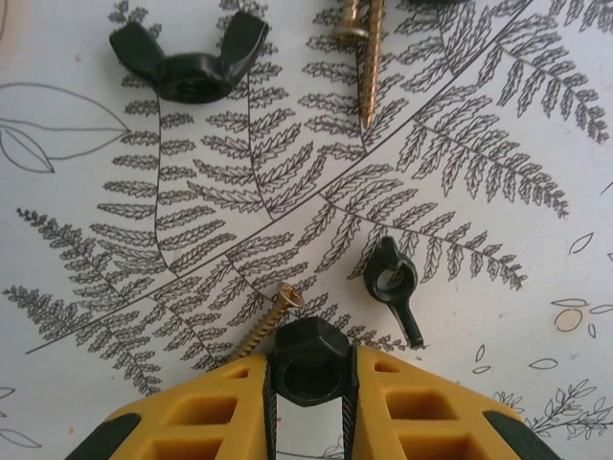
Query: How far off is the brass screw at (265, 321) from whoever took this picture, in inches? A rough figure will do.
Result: 4 in
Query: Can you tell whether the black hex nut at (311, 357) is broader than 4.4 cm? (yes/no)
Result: No
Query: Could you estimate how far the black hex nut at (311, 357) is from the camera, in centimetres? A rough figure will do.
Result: 9 cm
